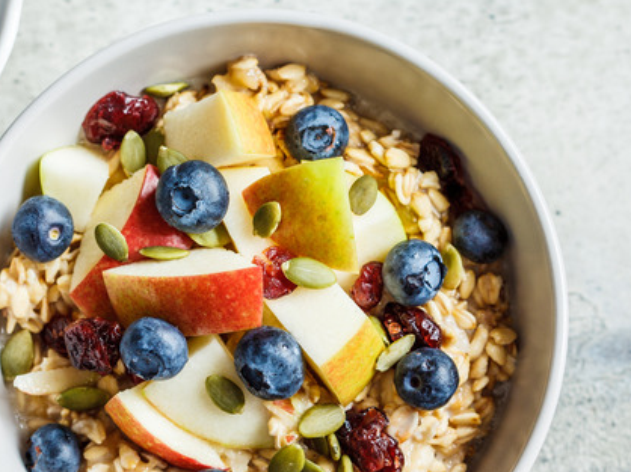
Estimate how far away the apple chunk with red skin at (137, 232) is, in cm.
54.5
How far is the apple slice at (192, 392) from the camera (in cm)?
54.5
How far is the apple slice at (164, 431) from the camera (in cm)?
54.2
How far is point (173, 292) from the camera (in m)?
0.537
